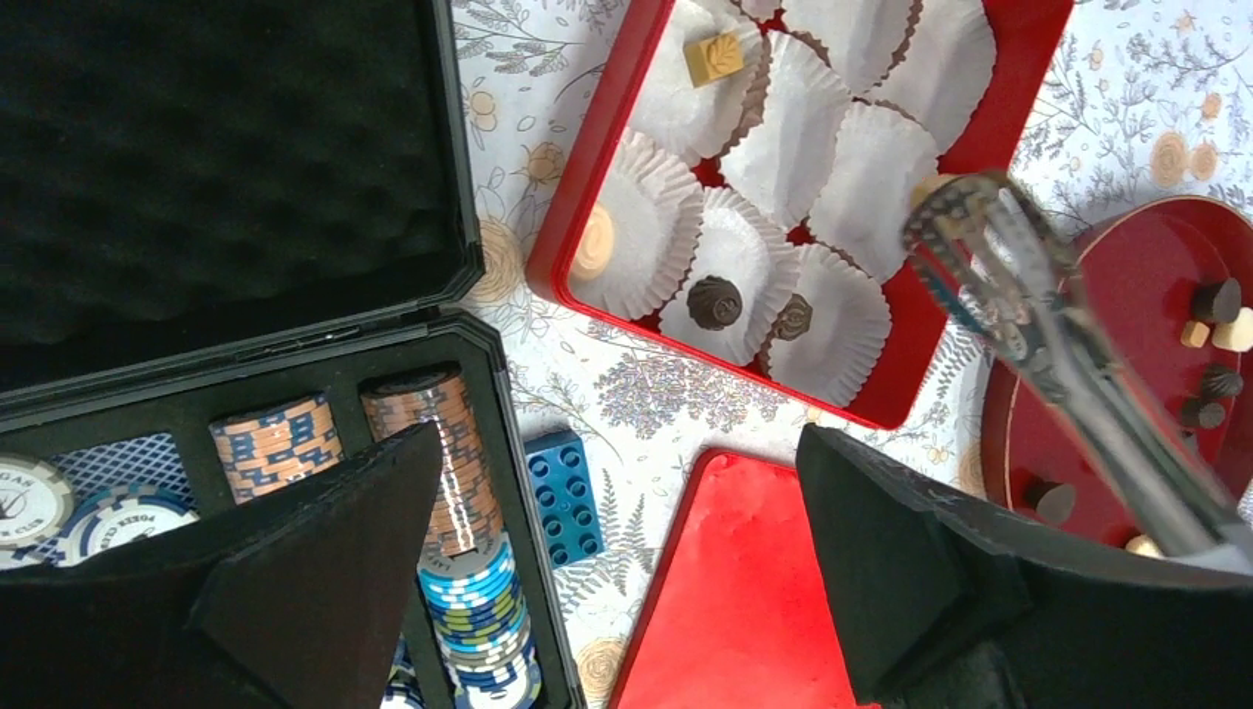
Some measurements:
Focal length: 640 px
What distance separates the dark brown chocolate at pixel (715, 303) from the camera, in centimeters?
~32.7 cm
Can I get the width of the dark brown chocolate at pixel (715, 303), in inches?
~1.1 in
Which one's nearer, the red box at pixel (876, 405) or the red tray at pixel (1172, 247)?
the red box
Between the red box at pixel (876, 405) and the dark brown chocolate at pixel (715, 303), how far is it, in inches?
~4.2 in
